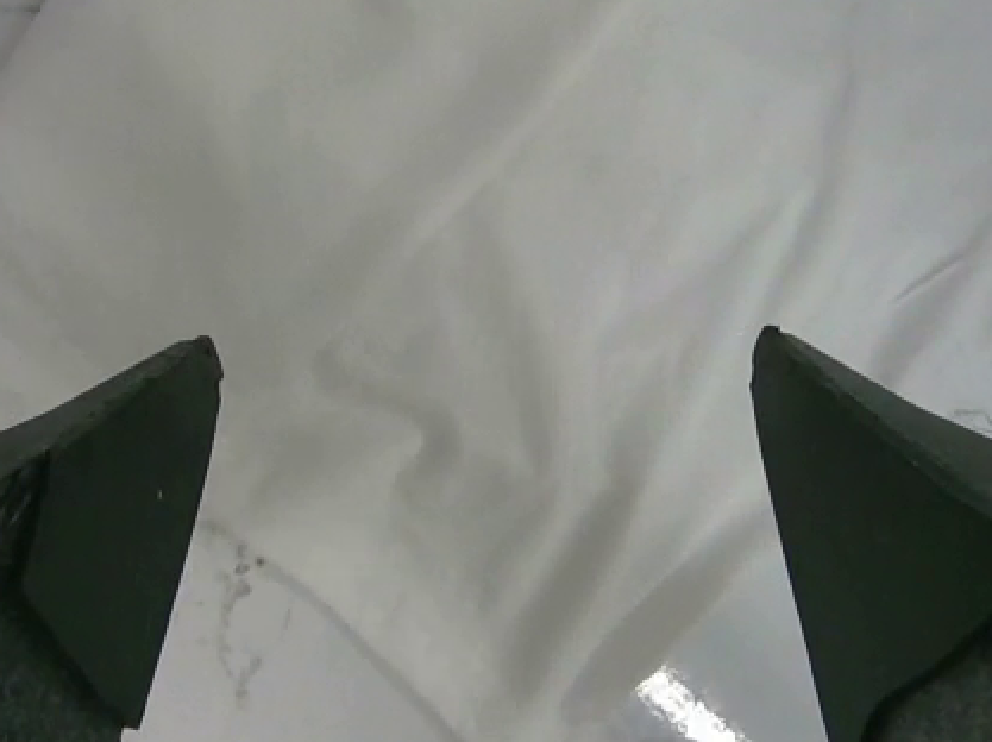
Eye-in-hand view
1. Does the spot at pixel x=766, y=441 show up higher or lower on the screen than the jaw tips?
lower
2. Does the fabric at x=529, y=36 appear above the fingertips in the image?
yes
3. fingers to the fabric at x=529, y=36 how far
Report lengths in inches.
4.8 in
